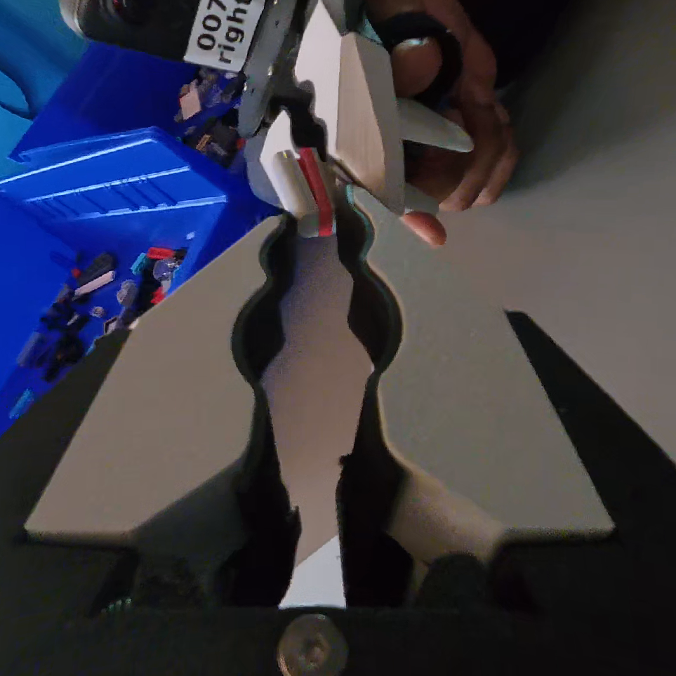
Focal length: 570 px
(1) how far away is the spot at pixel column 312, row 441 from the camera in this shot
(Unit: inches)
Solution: Around 10.8 in.
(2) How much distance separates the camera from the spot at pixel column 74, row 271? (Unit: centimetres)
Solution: Estimated at 51.4 cm.
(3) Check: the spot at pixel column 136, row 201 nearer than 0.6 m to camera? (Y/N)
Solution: Y
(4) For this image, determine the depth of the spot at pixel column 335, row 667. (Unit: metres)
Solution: About 0.055 m from the camera.
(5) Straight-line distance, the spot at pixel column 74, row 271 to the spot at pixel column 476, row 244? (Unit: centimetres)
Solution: About 39.8 cm, straight-line.
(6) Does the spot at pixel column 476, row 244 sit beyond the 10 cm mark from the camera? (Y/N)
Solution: Y
